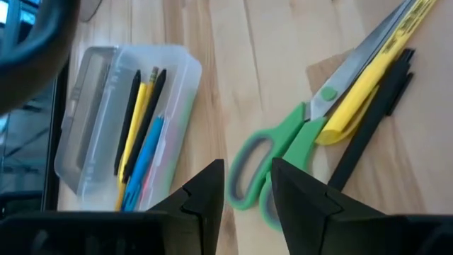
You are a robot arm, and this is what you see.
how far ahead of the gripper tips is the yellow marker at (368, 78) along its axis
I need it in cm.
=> 5.7 centimetres
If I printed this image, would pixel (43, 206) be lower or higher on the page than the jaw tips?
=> lower
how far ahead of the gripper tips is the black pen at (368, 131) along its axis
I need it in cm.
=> 4.2 centimetres
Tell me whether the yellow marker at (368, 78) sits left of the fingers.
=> no
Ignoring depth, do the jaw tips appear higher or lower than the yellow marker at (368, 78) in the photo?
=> lower
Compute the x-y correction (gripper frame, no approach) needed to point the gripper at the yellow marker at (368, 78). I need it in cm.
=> 8.2 centimetres to the right, 3.6 centimetres up
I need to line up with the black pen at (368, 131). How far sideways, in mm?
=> 81 millimetres to the right
